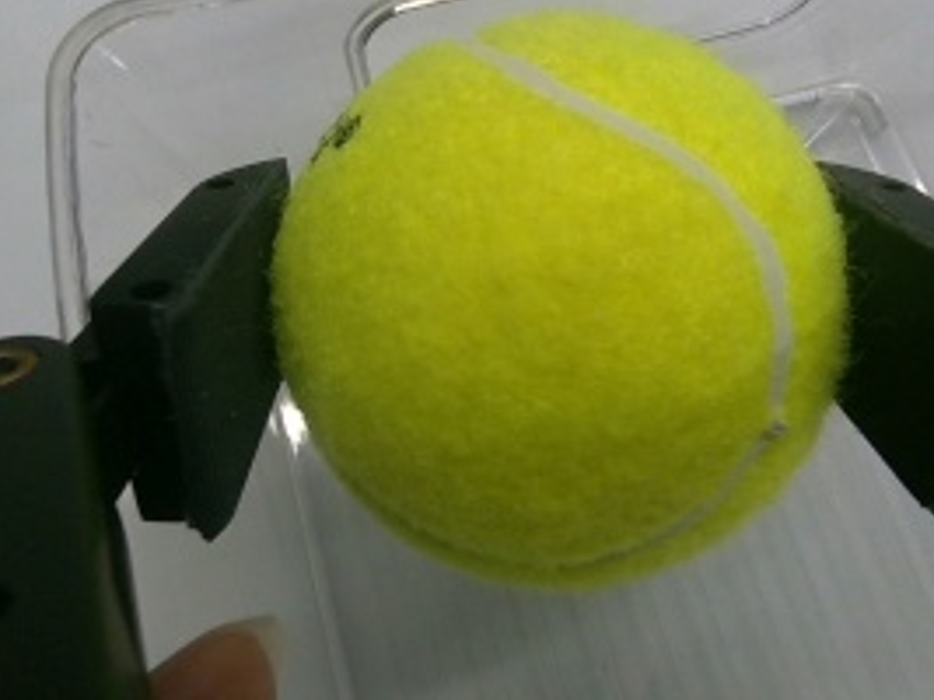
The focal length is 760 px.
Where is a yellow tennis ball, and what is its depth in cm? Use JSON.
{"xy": [550, 288], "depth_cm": 7.3}
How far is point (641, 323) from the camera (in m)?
0.073
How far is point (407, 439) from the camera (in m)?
0.080
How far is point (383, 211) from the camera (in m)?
0.081
